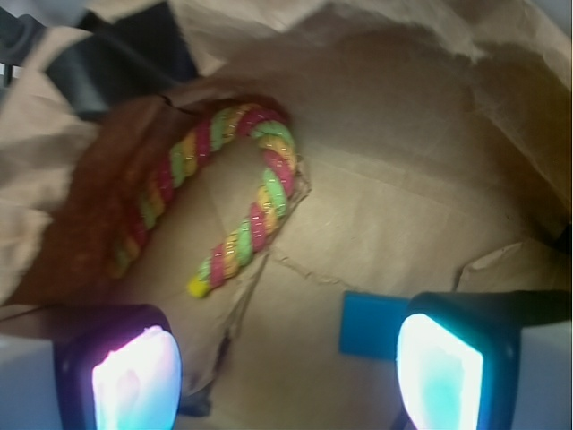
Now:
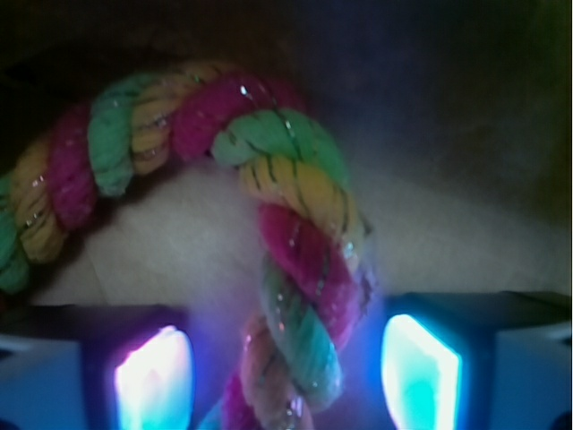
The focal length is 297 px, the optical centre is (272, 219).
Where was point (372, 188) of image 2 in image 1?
[309, 146]
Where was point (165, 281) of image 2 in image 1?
[232, 182]
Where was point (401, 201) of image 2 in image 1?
[320, 150]
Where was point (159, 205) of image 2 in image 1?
[229, 154]
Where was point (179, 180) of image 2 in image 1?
[237, 145]
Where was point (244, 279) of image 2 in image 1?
[261, 181]
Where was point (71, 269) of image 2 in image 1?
[196, 179]
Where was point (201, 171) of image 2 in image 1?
[245, 141]
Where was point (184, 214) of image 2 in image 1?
[239, 157]
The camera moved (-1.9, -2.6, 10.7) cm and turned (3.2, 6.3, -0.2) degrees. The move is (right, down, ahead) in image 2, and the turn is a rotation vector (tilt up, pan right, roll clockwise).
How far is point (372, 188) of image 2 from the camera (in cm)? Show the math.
In image 1: (309, 146)
Lens distortion: small
Without the rotation = (309, 146) rotated by (-3.2, -6.3, 0.2) degrees = (276, 164)
Shift in x = 276 - 372 = -96 px
Pixels from centre = 276 - 272 = 4 px
Depth = (focal length * move right - pixels from centre * move ahead) / shift = (297 * (-1.9) - 4 * 10.7) / (-96) = (-564.3 - 42.8) / (-96) = -607.1 / (-96) = 6.3 cm
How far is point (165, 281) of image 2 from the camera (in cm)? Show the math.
In image 1: (232, 182)
Lens distortion: small
Without the rotation = (232, 182) rotated by (-3.2, -6.3, 0.2) degrees = (199, 198)
Shift in y = 198 - 281 = -83 px
Pixels from centre = 198 - 219 = -21 px
Depth = (focal length * move down - pixels from centre * move ahead) / shift = (297 * (-2.6) - (-21) * 10.7) / (-83) = (-772.2 - (-224.7)) / (-83) = -547.5 / (-83) = 6.6 cm
